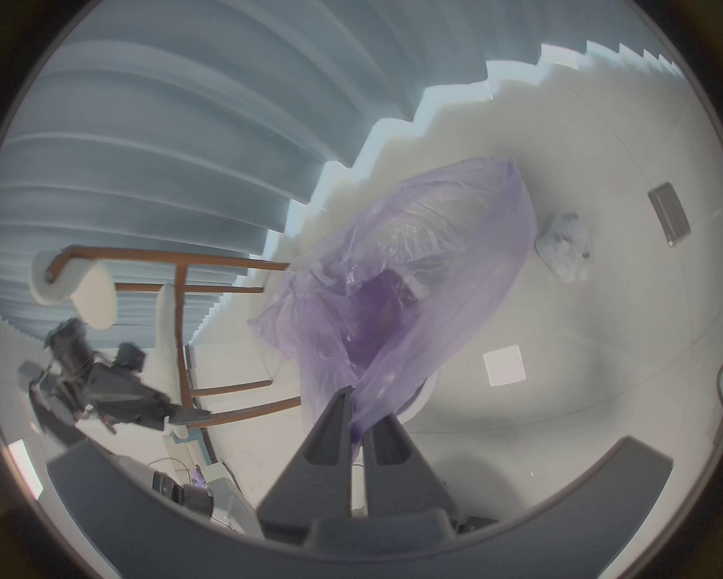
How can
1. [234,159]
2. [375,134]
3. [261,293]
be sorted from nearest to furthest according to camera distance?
[234,159] → [375,134] → [261,293]

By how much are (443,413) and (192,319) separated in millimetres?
2149

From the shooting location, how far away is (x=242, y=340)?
99.3 centimetres

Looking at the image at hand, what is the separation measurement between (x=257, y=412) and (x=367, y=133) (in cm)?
82.5

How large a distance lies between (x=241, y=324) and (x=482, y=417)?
1.167m

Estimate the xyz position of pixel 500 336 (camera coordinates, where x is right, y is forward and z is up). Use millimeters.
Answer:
(264, 320, -86)

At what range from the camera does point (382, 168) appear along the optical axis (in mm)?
493

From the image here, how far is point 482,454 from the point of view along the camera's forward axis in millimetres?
301

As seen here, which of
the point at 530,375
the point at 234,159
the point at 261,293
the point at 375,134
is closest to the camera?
the point at 530,375

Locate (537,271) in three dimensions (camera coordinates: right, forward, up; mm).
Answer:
(325, 283, 36)

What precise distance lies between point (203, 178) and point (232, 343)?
3.336 ft

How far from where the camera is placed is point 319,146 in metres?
0.443

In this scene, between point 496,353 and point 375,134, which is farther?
point 375,134

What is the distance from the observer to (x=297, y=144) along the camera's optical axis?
47.6 cm

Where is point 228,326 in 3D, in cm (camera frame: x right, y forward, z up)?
(-90.1, 114.7, -23.9)

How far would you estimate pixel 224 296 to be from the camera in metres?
1.217

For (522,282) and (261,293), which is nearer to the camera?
(522,282)

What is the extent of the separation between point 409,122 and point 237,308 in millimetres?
1208

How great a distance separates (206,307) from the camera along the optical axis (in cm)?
134.6

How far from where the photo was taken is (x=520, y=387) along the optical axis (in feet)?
0.934

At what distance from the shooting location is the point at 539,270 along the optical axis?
280 mm

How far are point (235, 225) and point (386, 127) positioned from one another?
0.657 m
